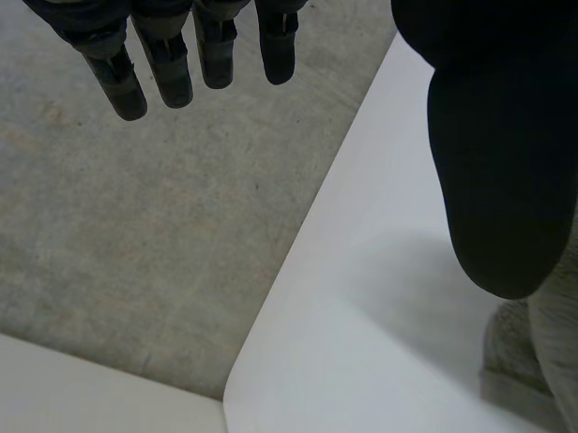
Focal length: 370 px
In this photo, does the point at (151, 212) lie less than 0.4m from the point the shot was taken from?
no

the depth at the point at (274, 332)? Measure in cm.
around 55cm

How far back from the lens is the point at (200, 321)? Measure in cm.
around 62cm

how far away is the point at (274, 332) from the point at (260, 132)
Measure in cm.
around 32cm

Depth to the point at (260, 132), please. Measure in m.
around 0.61m

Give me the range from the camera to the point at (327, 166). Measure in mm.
around 648mm

